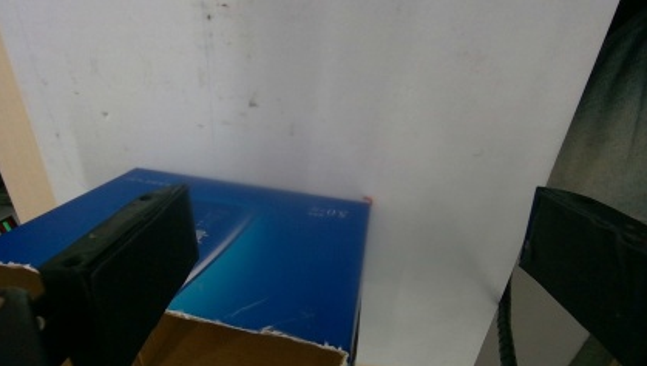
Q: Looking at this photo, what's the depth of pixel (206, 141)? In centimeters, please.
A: Approximately 31.9 centimeters.
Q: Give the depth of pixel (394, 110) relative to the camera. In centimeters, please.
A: Approximately 27.7 centimeters.
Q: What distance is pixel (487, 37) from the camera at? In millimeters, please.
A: Approximately 243 millimeters.
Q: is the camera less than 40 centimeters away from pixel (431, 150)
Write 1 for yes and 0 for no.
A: 1
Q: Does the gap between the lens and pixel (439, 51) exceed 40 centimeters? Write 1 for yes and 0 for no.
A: 0
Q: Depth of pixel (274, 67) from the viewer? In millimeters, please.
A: Approximately 279 millimeters.
